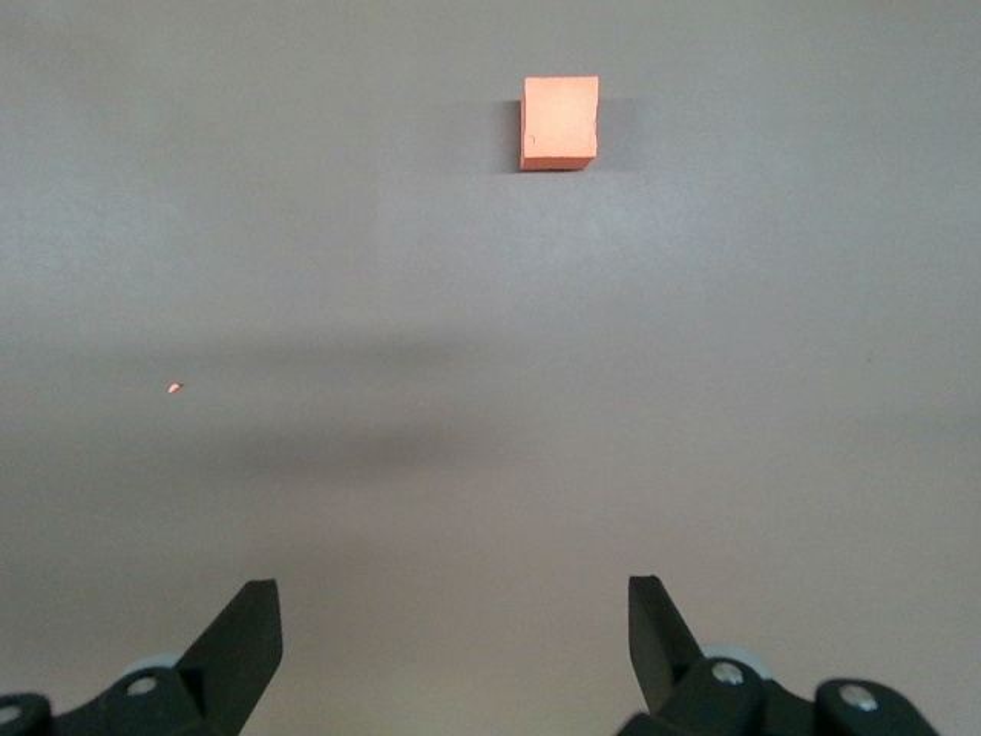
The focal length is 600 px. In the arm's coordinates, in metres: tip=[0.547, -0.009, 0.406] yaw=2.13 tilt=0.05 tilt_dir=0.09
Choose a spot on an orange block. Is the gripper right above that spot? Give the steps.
Orange block: pixel (560, 106)
Where the gripper would land: (488, 365)
Gap right in the image ≈ 0.065 m
Gap up in the image ≈ 0.224 m
Image right, in the arm's axes = (cos(yaw), sin(yaw)) = (cos(2.13), sin(2.13)) = (-0.531, 0.848)
Image up, in the arm's axes = (-sin(yaw), cos(yaw)) = (-0.848, -0.531)
Move = gap right × image right + gap up × image up = 0.065 × (-0.531, 0.848) + 0.224 × (-0.848, -0.531) = (-0.224, -0.064) m
Goal = tip + move = (0.547, -0.009) + (-0.224, -0.064) = (0.323, -0.073) m
Length of the move = √((-0.224)² + (-0.064)²) = 0.233 m
Lined up (within 0.02 m)? 0.233 ≥ 0.02, so no
